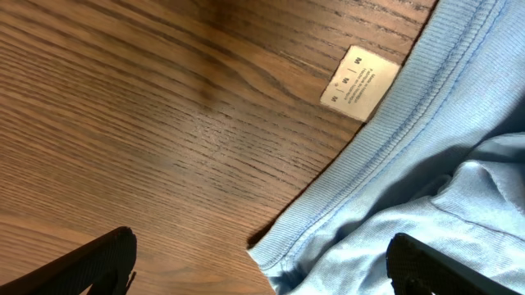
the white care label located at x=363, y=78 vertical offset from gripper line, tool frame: 50 millimeters up
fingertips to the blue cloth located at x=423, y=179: 92 millimeters
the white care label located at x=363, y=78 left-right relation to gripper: right
